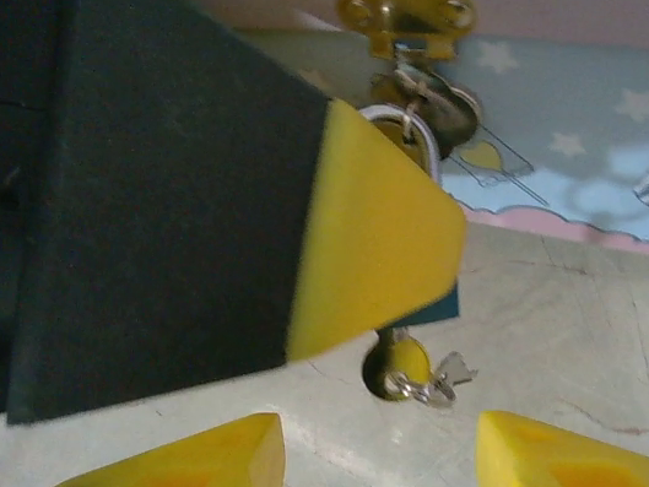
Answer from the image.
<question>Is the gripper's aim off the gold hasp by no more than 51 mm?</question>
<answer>No.</answer>
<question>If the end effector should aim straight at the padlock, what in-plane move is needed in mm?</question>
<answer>Right 12 mm and up 24 mm.</answer>
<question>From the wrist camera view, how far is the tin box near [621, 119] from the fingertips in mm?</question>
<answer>73 mm.</answer>
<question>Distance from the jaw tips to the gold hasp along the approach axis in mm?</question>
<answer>16 mm.</answer>
